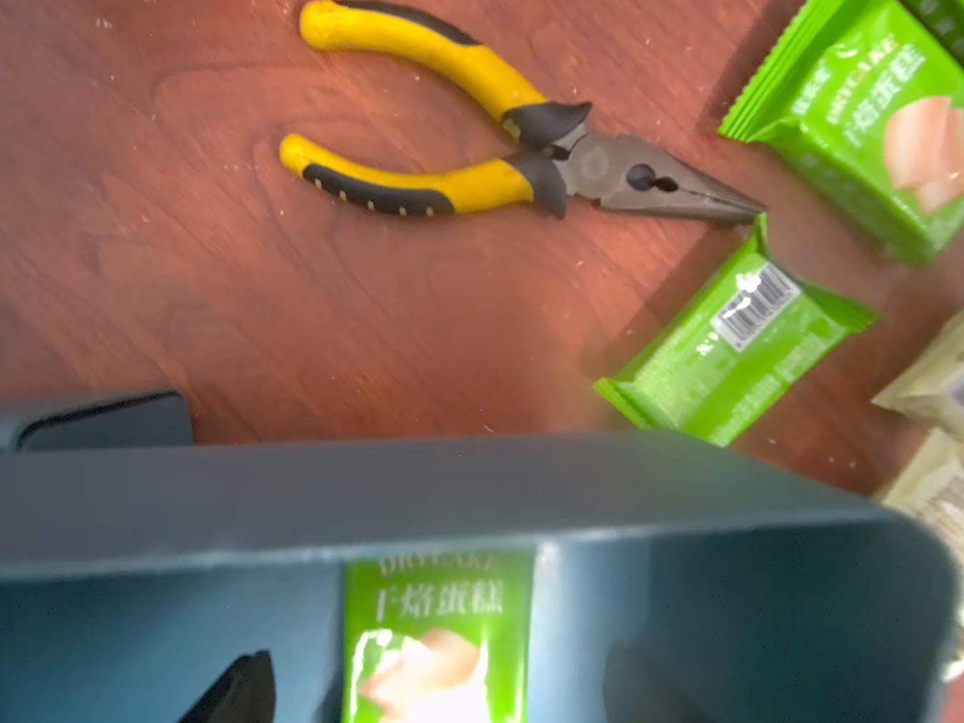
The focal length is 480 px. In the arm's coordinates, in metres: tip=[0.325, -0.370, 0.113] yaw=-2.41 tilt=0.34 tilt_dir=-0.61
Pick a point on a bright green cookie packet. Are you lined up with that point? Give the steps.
Bright green cookie packet: pixel (435, 625)
Spot straight below the gripper: (464, 490)
Gap right in the picture ~ -0.006 m
Gap up in the picture ~ -0.019 m
Picture right, in the arm's axes = (cos(yaw), sin(yaw)) = (cos(-2.41), sin(-2.41)) = (-0.744, -0.668)
Picture up, in the arm's axes = (-sin(yaw), cos(yaw)) = (0.668, -0.744)
Move = gap right * picture right + gap up * picture up = -0.006 * (-0.744, -0.668) + (-0.019) * (0.668, -0.744) = (-0.008, 0.018) m
Goal = tip + move = (0.325, -0.370) + (-0.008, 0.018) = (0.317, -0.352) m
Length of the move = sqrt((-0.008)**2 + 0.018**2) = 0.01970 m
Lined up (within 0.02 m)? 0.01970 < 0.02, so yes
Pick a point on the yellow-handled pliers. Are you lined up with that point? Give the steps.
Yellow-handled pliers: pixel (622, 173)
Spot straight below the gripper: (464, 490)
Gap right in the picture ~ 0.052 m
Gap up in the picture ~ 0.105 m
Picture right, in the arm's axes = (cos(yaw), sin(yaw)) = (cos(-2.41), sin(-2.41)) = (-0.744, -0.668)
Picture up, in the arm's axes = (-sin(yaw), cos(yaw)) = (0.668, -0.744)
Move = gap right * picture right + gap up * picture up = 0.052 * (-0.744, -0.668) + 0.105 * (0.668, -0.744) = (0.031, -0.113) m
Goal = tip + move = (0.325, -0.370) + (0.031, -0.113) = (0.356, -0.483) m
Length of the move = sqrt(0.031**2 + (-0.113)**2) = 0.117 m
Lined up (within 0.02 m)? 0.117 >= 0.02, so no
